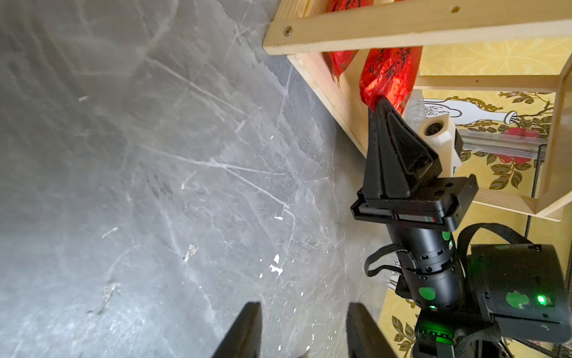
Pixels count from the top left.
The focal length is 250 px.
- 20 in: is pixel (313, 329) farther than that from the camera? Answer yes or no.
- no
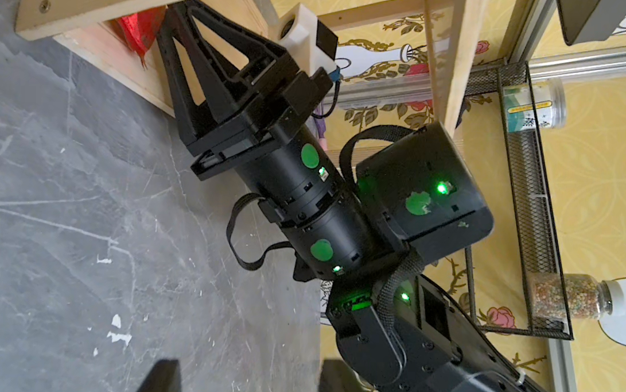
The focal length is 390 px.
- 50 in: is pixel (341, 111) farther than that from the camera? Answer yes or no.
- no
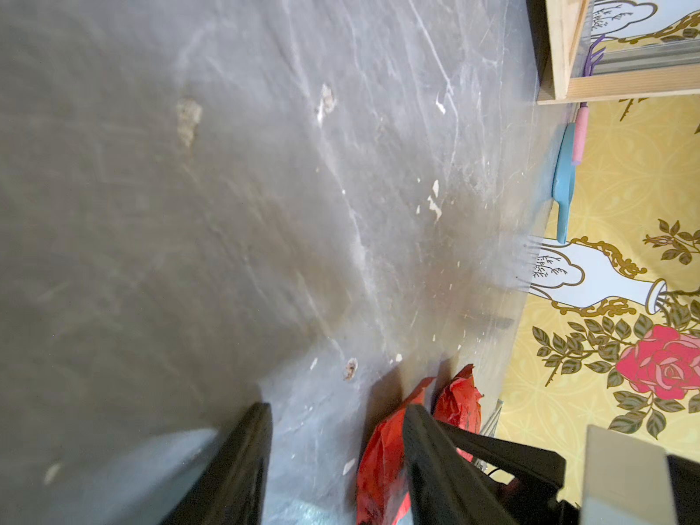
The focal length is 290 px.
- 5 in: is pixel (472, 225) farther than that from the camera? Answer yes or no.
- yes
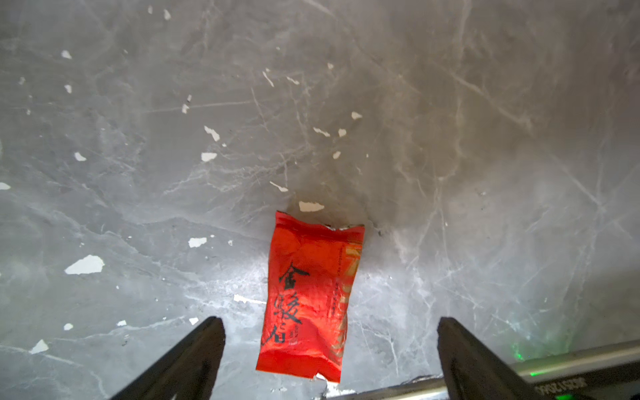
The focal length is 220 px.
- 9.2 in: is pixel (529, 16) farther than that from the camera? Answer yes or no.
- no
